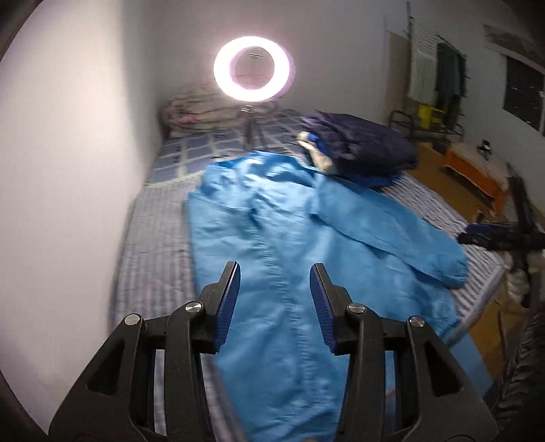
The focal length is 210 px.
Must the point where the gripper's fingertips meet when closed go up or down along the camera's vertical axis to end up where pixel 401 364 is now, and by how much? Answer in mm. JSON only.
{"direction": "down", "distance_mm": 20}

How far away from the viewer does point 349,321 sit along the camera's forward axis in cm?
7.1

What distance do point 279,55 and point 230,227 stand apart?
0.569 meters

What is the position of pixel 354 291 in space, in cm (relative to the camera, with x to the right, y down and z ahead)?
(14.6, 13.1, 33.9)

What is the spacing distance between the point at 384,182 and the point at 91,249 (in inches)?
30.65

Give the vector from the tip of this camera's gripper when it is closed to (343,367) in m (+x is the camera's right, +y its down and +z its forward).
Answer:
(0.105, 0.186, 0.110)

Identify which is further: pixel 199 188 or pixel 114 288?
pixel 199 188

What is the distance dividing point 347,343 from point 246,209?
44.8 cm

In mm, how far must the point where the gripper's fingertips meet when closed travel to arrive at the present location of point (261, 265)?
262

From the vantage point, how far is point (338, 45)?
1.285 metres

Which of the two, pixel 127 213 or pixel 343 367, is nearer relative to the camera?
pixel 343 367

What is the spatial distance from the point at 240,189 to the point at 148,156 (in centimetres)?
55.1

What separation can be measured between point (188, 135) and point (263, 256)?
1041 millimetres

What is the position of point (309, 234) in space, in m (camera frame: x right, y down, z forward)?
(0.081, 0.036, 0.452)

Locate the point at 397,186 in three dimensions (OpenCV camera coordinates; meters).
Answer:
(0.436, -0.110, 0.642)

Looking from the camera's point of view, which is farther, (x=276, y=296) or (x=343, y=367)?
(x=276, y=296)

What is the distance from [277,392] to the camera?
21.5 cm

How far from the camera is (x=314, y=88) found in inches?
58.86

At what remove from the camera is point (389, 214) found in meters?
0.481

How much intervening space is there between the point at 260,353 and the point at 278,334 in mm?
42

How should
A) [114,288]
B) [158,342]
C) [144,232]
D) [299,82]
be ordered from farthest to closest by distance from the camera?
[299,82] → [144,232] → [114,288] → [158,342]

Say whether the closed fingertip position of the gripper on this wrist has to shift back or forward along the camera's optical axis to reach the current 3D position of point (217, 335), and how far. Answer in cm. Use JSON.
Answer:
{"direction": "back", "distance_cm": 6.2}

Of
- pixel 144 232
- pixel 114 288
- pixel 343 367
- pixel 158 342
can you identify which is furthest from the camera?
pixel 144 232

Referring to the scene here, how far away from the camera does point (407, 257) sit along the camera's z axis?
0.370 meters

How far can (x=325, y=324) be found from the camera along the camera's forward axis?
0.078 m

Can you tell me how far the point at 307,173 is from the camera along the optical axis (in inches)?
25.05

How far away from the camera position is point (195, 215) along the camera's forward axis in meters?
0.492
